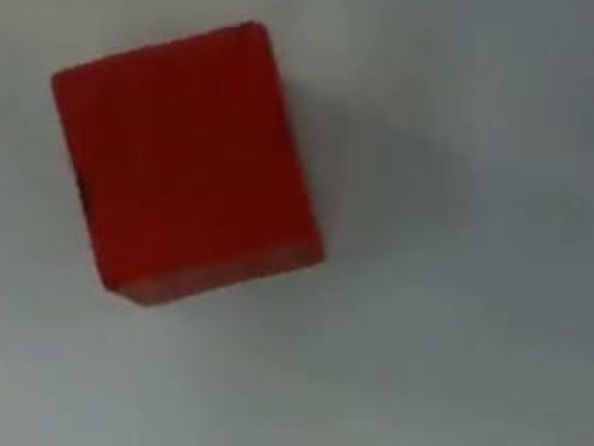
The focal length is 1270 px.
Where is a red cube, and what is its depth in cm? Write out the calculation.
Position in the image: (178, 130)
Endpoints: (83, 192), (294, 140)
Span in pixels = √((294 - 83)² + (192 - 140)²) = 217 px
Real span ≈ 4.7 cm
Depth = focal length · real span / span in pixels = 1270 · 4.7 / 217 = 27.5 cm
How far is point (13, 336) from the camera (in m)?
0.329
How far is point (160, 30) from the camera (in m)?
0.329
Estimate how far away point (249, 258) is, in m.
0.279
